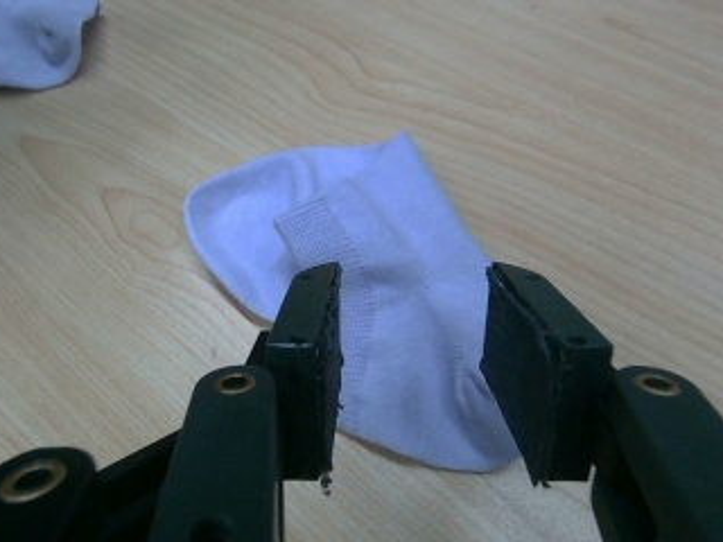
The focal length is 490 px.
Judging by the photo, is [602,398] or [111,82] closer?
[602,398]

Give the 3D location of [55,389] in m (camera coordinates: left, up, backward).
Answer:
(0.097, -0.038, -0.158)

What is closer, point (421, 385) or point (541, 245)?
point (421, 385)

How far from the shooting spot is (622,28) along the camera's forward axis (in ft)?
0.791

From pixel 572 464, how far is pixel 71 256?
0.596 ft

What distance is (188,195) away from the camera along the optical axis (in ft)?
0.607

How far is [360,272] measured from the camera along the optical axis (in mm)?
151

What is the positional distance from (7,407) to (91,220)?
0.240 ft

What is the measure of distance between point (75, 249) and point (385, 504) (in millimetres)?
144

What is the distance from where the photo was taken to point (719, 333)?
0.156 meters

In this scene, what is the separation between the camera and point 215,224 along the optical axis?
0.596 ft

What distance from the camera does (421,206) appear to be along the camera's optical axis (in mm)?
164

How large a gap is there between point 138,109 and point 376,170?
0.126m

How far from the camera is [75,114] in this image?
0.739 ft

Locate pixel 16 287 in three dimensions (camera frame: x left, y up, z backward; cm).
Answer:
(12.4, -0.6, -17.8)

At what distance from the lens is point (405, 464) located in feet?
0.461

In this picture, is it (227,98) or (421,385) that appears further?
(227,98)
